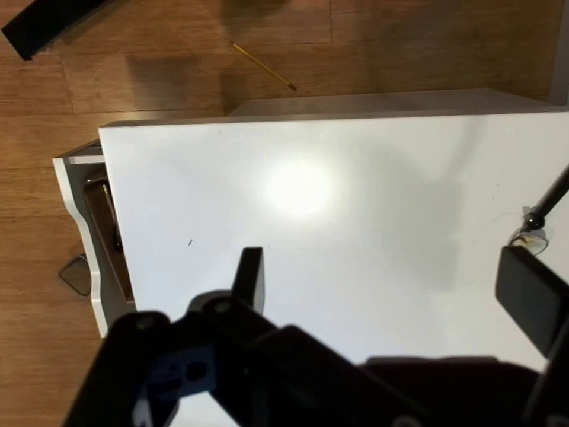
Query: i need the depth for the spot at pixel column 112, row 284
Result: 81.9 centimetres
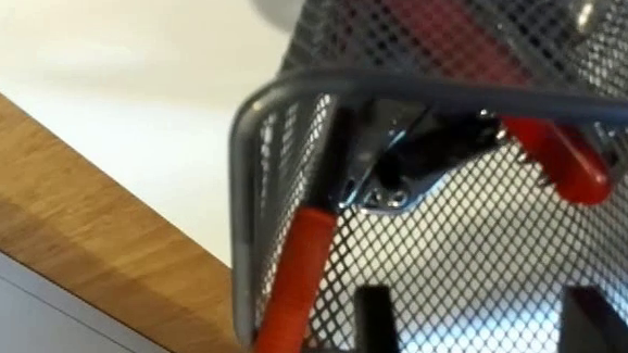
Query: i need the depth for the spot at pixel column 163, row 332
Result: 193.0 centimetres
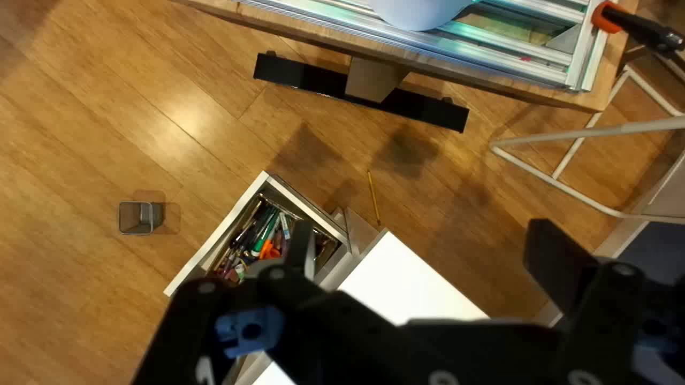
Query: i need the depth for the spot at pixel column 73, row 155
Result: 127.2 centimetres
